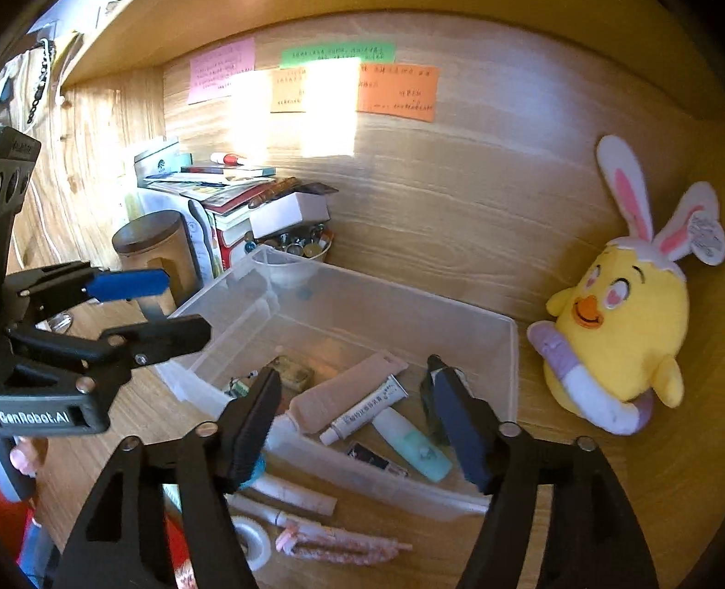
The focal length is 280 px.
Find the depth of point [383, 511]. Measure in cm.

15.6 centimeters or so.

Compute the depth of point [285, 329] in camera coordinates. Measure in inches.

About 11.5 inches.

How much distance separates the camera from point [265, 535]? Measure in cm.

Close to 12.0 centimeters.

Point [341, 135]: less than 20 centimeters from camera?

no

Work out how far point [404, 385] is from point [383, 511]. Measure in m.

About 0.113 meters.

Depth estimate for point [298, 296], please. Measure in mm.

Roughly 299 millimeters from the viewpoint.

